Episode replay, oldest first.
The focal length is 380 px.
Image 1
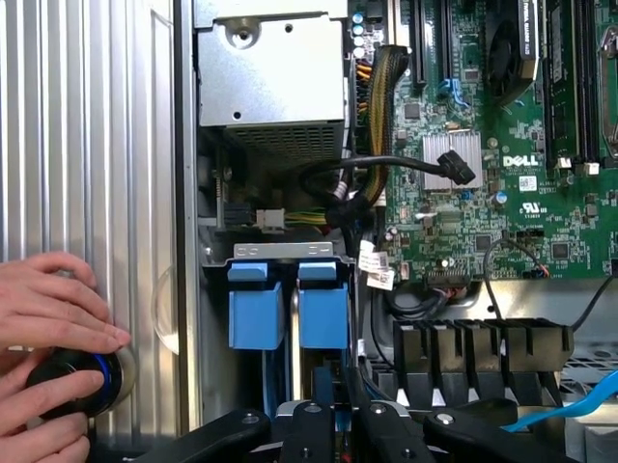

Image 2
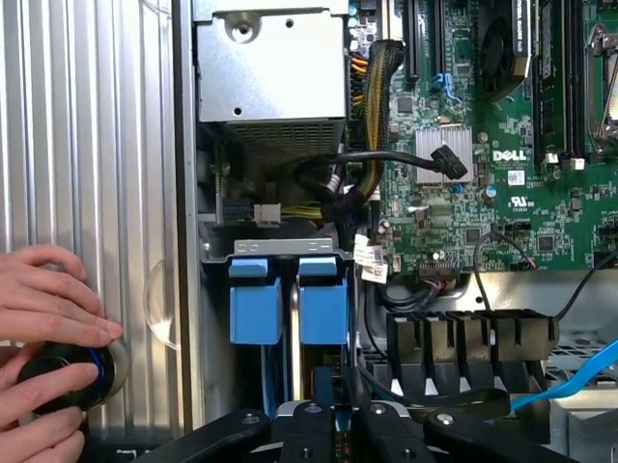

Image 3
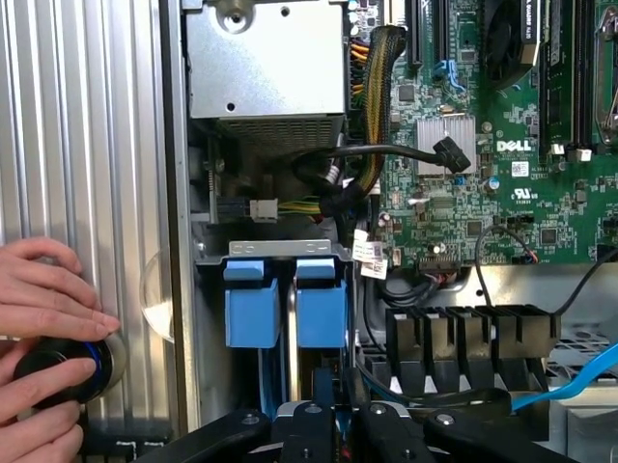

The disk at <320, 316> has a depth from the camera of seventeen centimetres.
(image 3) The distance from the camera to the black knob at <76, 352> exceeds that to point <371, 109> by eight centimetres.
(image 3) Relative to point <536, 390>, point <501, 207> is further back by eight centimetres.
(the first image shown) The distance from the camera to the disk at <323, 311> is seventeen centimetres.
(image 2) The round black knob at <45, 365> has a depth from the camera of twenty-eight centimetres.
